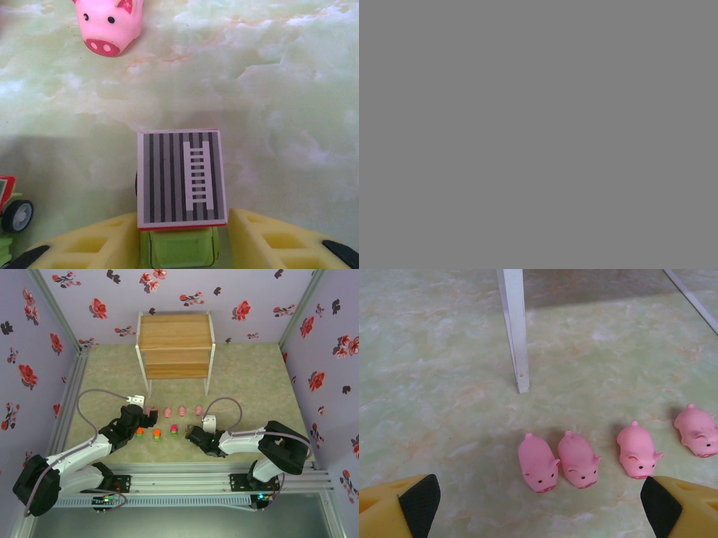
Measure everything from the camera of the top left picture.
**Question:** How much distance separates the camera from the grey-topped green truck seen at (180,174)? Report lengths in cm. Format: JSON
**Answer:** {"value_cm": 6.7}

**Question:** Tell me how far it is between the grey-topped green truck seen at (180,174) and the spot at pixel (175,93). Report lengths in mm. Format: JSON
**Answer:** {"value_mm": 56}

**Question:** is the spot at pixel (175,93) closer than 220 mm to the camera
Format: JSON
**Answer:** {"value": true}

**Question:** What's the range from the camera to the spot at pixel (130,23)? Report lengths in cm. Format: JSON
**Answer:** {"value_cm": 10.4}

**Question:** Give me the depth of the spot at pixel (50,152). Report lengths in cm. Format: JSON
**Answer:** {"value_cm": 10.2}

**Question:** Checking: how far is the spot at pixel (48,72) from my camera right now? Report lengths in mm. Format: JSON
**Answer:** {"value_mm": 114}

